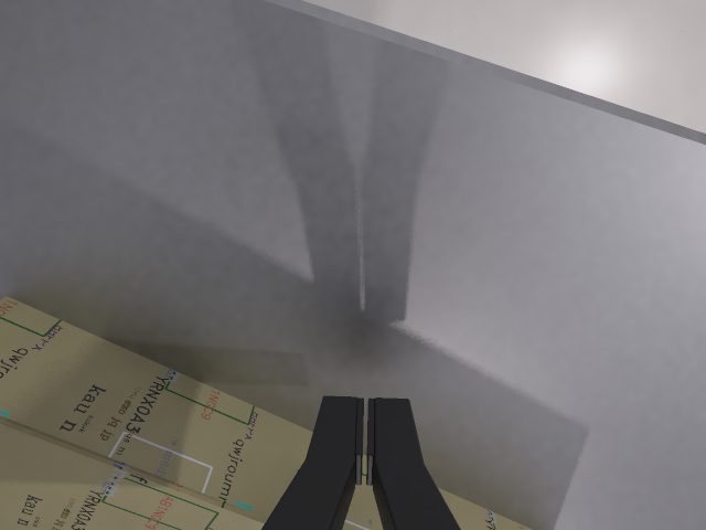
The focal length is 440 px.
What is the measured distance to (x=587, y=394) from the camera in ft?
0.409

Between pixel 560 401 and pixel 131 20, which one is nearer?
pixel 131 20

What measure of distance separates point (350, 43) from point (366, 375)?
8.4 centimetres

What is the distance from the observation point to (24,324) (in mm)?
111

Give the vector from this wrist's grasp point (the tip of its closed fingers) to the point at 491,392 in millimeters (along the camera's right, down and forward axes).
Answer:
(36, -1, 13)

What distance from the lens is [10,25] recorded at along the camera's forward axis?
85 mm

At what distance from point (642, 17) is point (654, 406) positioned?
77.6 centimetres

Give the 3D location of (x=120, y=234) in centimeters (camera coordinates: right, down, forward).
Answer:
(-5.6, -0.7, 10.5)

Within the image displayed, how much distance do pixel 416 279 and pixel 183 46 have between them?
7.1 centimetres

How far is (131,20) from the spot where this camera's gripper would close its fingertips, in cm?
10.0

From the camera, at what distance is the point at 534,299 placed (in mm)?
110

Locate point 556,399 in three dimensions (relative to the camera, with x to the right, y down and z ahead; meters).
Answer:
(0.058, 0.038, 0.126)

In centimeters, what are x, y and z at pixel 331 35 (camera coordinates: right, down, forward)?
(-0.4, -4.4, 8.4)

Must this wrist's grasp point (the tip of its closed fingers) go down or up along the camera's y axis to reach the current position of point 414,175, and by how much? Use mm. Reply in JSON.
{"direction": "up", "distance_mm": 58}

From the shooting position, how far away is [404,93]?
0.088m

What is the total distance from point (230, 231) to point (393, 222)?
3.9cm

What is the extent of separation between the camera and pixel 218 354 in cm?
12.2

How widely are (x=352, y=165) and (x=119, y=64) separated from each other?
0.165 ft

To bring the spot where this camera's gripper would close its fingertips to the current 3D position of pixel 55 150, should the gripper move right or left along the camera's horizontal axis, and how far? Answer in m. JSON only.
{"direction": "left", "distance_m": 0.068}

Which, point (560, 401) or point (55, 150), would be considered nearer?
point (55, 150)

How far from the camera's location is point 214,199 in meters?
0.100

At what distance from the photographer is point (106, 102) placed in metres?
0.091

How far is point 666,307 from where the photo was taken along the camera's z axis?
11.0 cm

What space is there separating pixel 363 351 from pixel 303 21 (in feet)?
0.262

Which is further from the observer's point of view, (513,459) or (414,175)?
(513,459)
